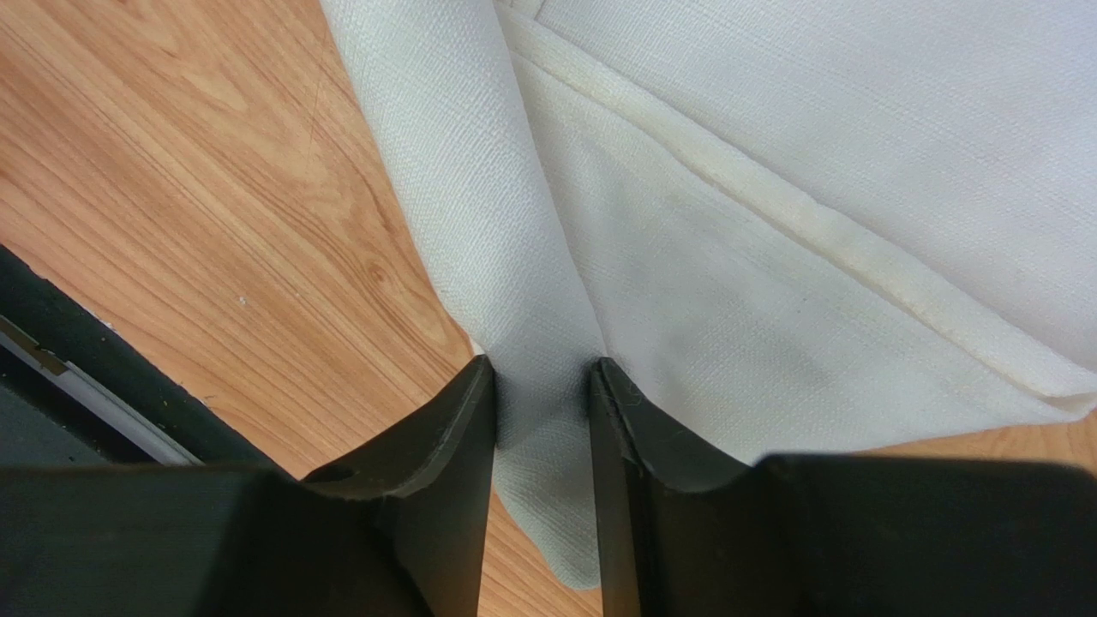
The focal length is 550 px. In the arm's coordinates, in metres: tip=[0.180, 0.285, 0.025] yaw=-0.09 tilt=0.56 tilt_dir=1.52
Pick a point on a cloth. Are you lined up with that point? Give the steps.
Cloth: pixel (744, 194)
Where the gripper would land: (539, 370)
Offset right in the image ≈ 0.053 m
Offset up in the image ≈ 0.046 m
Image right, in the arm's axes = (cos(yaw), sin(yaw)) = (cos(-0.09), sin(-0.09)) = (0.996, -0.090)
Image up, in the arm's axes = (-sin(yaw), cos(yaw)) = (0.090, 0.996)
Move = offset right × image right + offset up × image up = 0.053 × (0.996, -0.090) + 0.046 × (0.090, 0.996) = (0.057, 0.041) m
Target = tip + move = (0.180, 0.285) + (0.057, 0.041) = (0.237, 0.326) m
Distance to move = √(0.057² + 0.041²) = 0.070 m
Lined up (within 0.02 m)? 0.070 ≥ 0.02, so no
